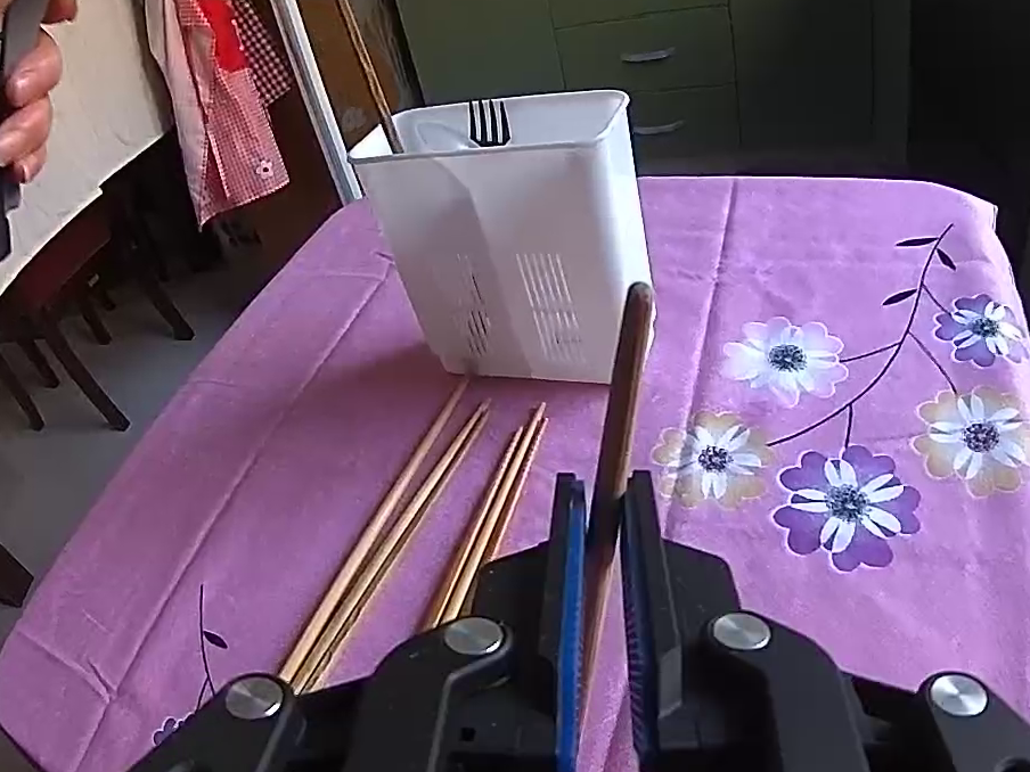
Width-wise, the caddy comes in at 141 mm.
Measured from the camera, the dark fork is 377 mm away.
